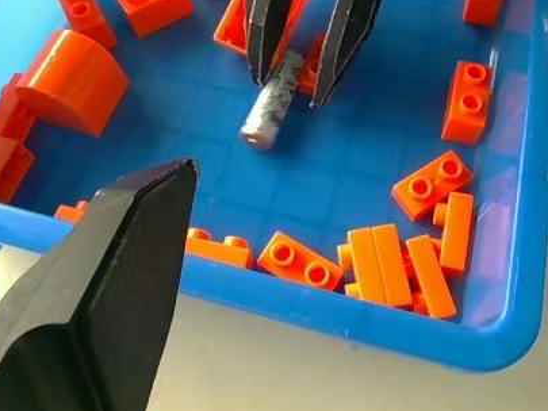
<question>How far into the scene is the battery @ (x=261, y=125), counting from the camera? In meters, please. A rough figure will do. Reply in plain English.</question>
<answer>The distance from the camera to the battery @ (x=261, y=125) is 0.22 meters.</answer>
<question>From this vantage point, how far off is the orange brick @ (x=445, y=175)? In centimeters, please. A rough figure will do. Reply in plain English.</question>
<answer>From the lens, the orange brick @ (x=445, y=175) is about 20 centimeters away.</answer>
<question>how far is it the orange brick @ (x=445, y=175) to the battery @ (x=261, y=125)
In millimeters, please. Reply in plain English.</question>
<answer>Taking depth into account, the orange brick @ (x=445, y=175) and the battery @ (x=261, y=125) are 76 millimeters apart.</answer>
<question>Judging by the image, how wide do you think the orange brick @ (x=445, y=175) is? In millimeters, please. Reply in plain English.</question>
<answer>A gripper closing on the orange brick @ (x=445, y=175) needs an opening of about 15 millimeters.</answer>
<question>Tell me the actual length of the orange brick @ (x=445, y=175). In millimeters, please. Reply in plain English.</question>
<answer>End to end, the orange brick @ (x=445, y=175) spans about 30 millimeters.</answer>
